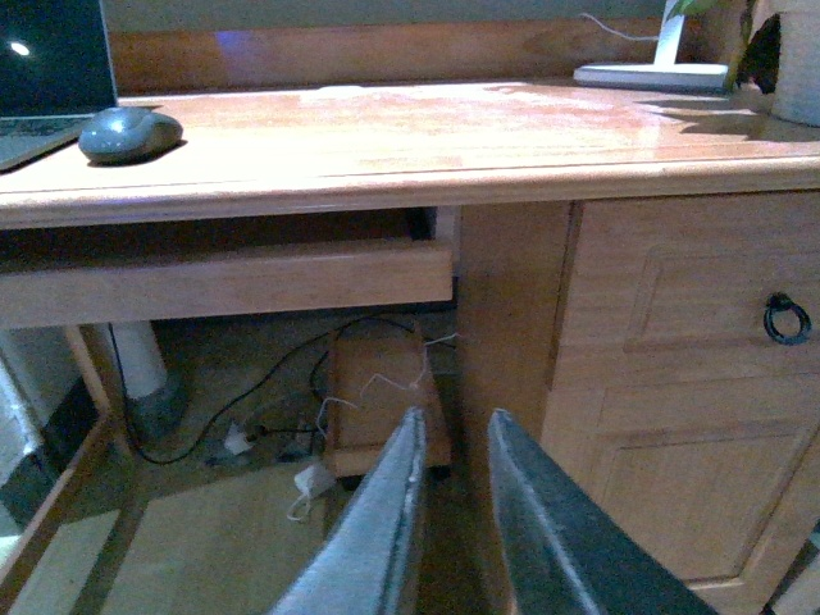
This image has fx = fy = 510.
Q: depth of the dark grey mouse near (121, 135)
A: approximately 390 mm
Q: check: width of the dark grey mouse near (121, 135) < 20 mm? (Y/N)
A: N
